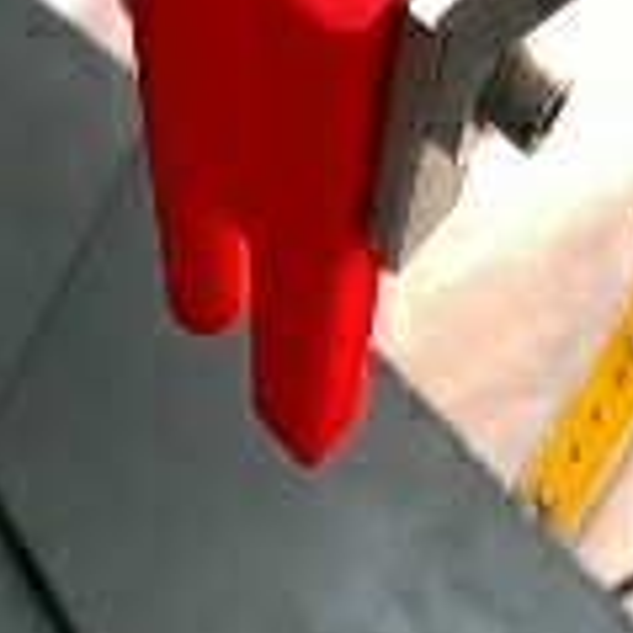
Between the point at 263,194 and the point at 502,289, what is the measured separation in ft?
1.359

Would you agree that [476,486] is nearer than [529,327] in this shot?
Yes

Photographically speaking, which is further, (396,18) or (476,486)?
(476,486)

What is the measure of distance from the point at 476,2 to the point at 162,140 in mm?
66

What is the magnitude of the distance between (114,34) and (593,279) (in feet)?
1.397

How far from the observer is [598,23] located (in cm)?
52.2

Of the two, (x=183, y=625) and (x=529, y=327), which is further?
(x=529, y=327)

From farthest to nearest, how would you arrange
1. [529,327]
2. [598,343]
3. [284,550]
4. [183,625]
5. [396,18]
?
[529,327] > [598,343] > [284,550] > [183,625] > [396,18]

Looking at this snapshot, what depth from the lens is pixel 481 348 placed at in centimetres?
53.6

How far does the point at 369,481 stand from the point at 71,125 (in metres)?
0.234

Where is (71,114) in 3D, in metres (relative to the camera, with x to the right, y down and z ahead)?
(-0.147, -0.091, 0.484)

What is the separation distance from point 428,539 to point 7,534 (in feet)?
0.668

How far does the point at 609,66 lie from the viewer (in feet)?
1.690

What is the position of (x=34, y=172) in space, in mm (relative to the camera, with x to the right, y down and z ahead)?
(-158, -60, 452)

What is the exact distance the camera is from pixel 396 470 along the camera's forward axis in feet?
1.417

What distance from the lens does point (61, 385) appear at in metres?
0.430

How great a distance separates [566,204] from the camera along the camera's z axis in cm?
51.8

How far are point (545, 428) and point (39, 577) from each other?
304 millimetres

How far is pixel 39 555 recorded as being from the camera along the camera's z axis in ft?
1.246

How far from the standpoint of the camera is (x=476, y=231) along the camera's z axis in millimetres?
533

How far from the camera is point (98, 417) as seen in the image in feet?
1.388

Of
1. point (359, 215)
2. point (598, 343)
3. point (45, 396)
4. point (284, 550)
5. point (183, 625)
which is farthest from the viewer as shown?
point (598, 343)

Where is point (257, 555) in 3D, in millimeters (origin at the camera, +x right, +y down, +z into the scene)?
(-28, 84, 395)
